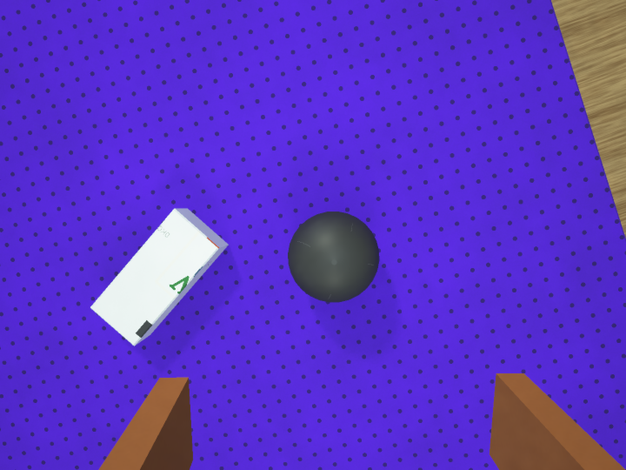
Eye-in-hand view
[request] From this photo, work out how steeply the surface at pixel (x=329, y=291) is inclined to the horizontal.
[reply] 40 deg
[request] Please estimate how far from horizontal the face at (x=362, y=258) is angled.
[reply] 35 deg
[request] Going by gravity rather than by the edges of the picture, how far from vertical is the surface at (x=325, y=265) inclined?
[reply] 80 deg
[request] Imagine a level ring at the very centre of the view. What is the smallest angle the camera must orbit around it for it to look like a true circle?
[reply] 4 deg
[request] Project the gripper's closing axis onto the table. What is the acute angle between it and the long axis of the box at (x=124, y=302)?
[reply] 48 deg
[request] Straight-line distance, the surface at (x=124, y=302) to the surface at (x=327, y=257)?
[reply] 117mm
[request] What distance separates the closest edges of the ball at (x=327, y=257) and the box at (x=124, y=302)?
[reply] 38mm
